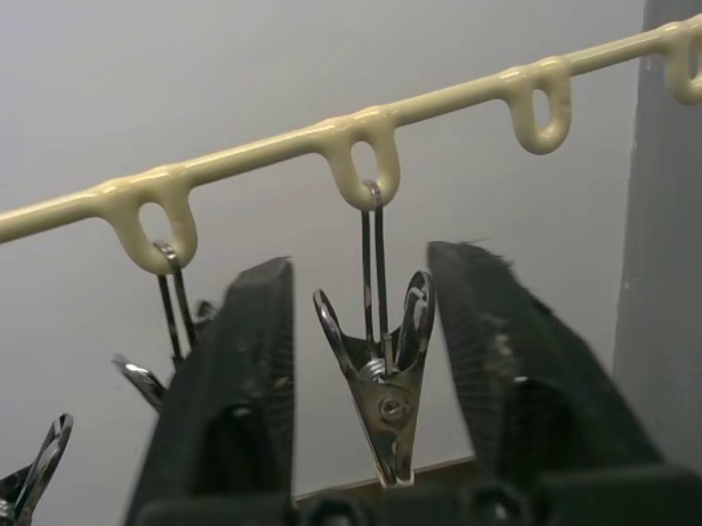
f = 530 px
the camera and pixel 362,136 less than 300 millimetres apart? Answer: Yes.
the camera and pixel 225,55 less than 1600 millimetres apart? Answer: Yes.
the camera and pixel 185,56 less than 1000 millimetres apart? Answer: Yes.
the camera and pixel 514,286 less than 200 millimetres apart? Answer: Yes.
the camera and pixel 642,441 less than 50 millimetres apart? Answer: No.
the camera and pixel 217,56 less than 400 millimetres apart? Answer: No.
